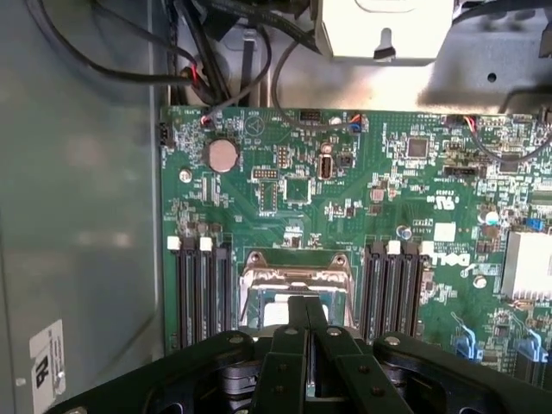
Prompt: Any idea how far the surface at (369, 87) is from the surface at (335, 107)?
Response: The actual distance between the surface at (369, 87) and the surface at (335, 107) is close to 2.5 centimeters.

Prompt: Any idea how far the surface at (197, 132) is from the surface at (48, 204)?
Response: The actual distance between the surface at (197, 132) and the surface at (48, 204) is close to 11.0 centimeters.

Prompt: Any idea how far the surface at (334, 27) is from the surface at (412, 347)?
Response: The actual distance between the surface at (334, 27) and the surface at (412, 347) is close to 11.3 centimeters.

Prompt: distance camera the surface at (48, 204)
Response: From where the picture was taken, the surface at (48, 204) is about 12.0 centimeters away.

